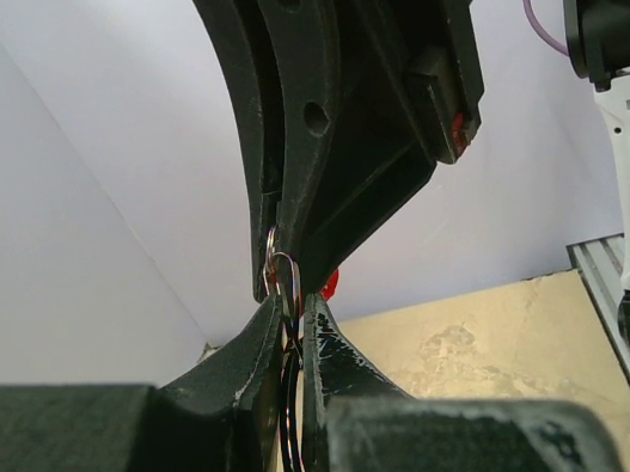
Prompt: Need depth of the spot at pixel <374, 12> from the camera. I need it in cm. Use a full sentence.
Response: The spot at pixel <374, 12> lies at roughly 11.2 cm from the camera.

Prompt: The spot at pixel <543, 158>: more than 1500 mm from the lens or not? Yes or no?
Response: no

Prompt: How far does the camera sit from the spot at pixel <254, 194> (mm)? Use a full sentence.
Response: The spot at pixel <254, 194> has a depth from the camera of 154 mm.

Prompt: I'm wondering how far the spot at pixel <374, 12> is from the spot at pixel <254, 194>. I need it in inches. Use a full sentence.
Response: A string stretched from the spot at pixel <254, 194> to the spot at pixel <374, 12> would measure 2.7 in.

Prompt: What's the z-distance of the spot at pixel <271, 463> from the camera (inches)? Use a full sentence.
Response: The camera is separated from the spot at pixel <271, 463> by 3.1 in.

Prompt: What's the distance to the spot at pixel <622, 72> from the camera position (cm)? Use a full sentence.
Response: The camera sees the spot at pixel <622, 72> at a depth of 36.1 cm.

